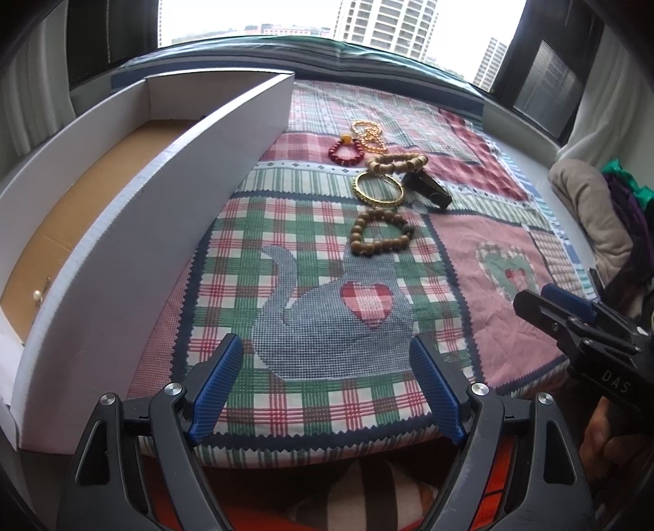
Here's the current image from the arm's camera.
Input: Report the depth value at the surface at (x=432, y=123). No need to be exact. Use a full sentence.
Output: As far as I can tell, the surface at (x=432, y=123) is 518 mm from the camera.
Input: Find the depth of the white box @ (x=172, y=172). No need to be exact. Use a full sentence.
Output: Measured from the camera, the white box @ (x=172, y=172) is 137 mm away.
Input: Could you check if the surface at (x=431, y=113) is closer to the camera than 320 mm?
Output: No
